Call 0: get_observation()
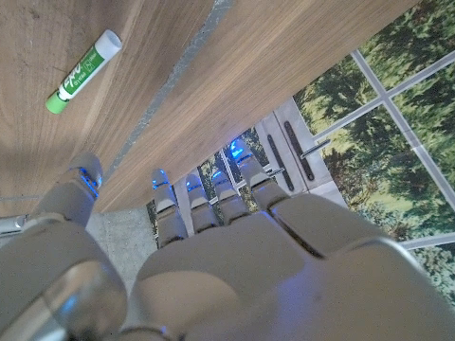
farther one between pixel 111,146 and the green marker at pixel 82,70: pixel 111,146
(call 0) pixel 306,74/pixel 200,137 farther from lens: pixel 200,137
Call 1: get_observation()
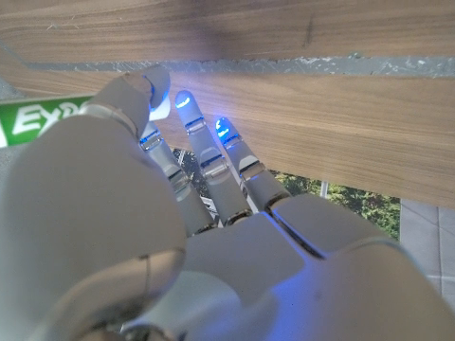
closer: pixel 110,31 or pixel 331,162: pixel 110,31
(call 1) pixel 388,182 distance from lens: 36.9cm
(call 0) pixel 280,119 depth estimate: 47.2cm
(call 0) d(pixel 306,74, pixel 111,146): 37.3cm
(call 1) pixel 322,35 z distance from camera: 19.2cm
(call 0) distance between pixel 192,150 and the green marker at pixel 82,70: 32.5cm
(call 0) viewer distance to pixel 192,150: 52.1cm
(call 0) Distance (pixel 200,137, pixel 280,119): 17.6cm
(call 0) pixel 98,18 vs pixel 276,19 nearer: pixel 98,18
